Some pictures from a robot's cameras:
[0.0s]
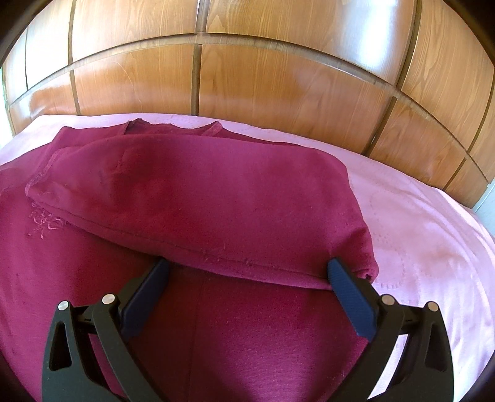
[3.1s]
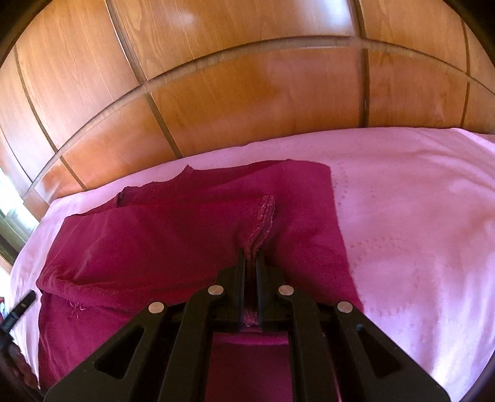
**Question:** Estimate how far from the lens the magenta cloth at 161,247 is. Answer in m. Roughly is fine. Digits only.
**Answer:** 0.15

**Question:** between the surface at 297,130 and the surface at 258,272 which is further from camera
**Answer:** surface at 297,130

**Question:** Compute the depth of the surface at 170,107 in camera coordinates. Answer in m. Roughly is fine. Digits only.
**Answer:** 0.30

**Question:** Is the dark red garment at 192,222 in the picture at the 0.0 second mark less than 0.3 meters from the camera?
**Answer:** yes

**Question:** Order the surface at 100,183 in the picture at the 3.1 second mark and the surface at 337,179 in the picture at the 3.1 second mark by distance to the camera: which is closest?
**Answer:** surface at 337,179 in the picture at the 3.1 second mark

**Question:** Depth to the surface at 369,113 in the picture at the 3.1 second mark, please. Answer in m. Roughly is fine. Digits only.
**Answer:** 0.29

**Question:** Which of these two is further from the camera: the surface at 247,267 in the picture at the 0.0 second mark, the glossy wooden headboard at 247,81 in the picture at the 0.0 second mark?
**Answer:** glossy wooden headboard at 247,81 in the picture at the 0.0 second mark

